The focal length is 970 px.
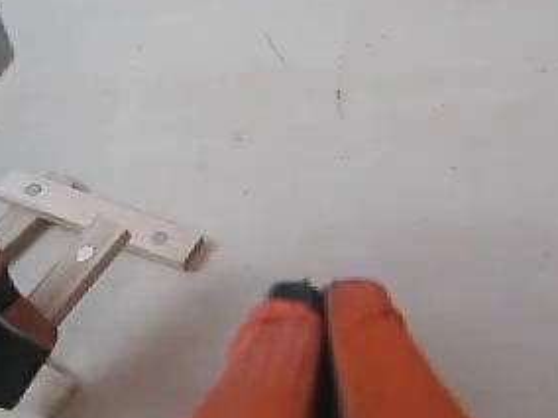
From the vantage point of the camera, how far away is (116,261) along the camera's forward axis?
47.2cm

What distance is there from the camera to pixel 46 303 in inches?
15.71

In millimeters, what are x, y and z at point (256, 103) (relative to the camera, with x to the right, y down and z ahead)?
(-12, -58, 526)

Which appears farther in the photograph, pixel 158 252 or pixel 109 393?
pixel 158 252

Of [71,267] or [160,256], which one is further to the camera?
[160,256]

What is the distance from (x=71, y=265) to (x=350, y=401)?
1.106 ft

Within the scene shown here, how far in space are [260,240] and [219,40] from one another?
0.16m

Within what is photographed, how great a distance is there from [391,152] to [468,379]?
13.2 cm

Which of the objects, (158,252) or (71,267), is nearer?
(71,267)

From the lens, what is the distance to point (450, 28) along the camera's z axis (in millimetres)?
540

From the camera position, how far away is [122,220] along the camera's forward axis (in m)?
0.48

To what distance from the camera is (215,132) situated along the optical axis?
51.7 centimetres

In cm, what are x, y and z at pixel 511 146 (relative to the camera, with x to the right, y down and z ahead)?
(11.5, -3.1, 47.4)

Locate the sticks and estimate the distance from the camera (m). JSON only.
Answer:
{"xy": [81, 256], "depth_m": 0.420}

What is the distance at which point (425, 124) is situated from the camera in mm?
495

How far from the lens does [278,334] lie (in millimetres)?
102

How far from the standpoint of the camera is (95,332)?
0.45 metres

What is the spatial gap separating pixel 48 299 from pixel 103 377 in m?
0.05
